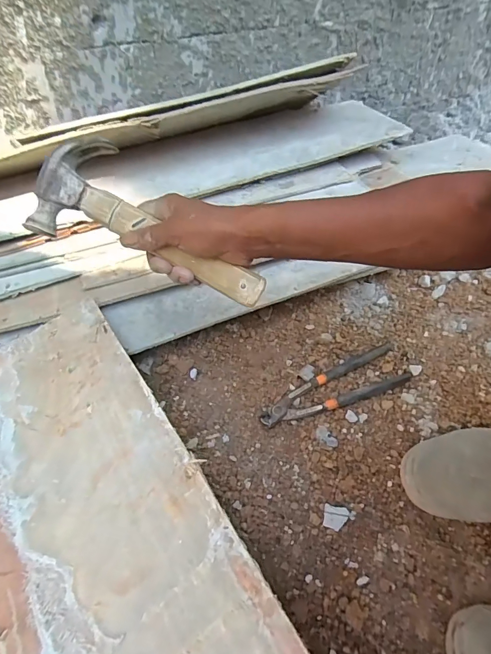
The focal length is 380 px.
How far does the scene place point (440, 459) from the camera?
454 millimetres

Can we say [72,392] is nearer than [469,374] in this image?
Yes

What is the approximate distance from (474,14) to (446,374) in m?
0.815

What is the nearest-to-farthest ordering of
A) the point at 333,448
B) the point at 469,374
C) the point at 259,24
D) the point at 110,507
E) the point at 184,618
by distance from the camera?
the point at 184,618
the point at 110,507
the point at 333,448
the point at 469,374
the point at 259,24

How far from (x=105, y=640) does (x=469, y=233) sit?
46.1 centimetres

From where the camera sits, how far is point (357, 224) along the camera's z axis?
356mm

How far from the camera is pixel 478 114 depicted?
968 millimetres

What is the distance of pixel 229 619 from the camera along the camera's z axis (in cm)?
30.6

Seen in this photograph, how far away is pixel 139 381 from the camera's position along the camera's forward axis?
0.447 meters

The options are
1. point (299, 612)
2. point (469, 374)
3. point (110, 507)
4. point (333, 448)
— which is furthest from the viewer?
point (469, 374)

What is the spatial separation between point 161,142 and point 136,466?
1.979 ft

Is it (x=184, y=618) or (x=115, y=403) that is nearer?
(x=184, y=618)

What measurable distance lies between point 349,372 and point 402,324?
0.431 ft

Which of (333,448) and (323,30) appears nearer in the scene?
(333,448)

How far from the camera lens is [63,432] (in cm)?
42.2

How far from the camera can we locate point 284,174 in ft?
2.163

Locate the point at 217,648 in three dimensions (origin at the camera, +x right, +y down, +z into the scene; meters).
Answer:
(-0.022, 0.251, 0.297)

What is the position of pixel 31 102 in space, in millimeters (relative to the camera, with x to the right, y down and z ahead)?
(-387, -407, 688)

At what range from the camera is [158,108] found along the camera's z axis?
58.9 centimetres

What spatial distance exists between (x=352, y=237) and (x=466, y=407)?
0.335 m

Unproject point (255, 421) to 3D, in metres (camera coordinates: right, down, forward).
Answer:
(0.014, 0.131, 0.528)

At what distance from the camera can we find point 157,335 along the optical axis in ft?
1.743

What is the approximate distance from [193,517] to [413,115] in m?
1.049
